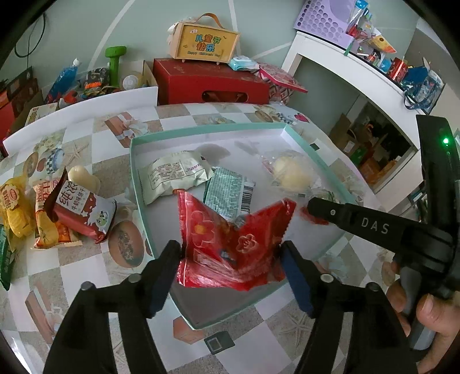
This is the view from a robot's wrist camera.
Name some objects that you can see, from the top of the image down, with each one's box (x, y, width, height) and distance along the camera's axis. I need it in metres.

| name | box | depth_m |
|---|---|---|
| red cardboard box | [153, 58, 117, 47] | 0.343 |
| white tray | [130, 123, 224, 206] | 0.278 |
| white snack package | [262, 150, 59, 43] | 0.221 |
| white snack package | [138, 151, 76, 54] | 0.196 |
| teal snack package | [203, 167, 52, 55] | 0.185 |

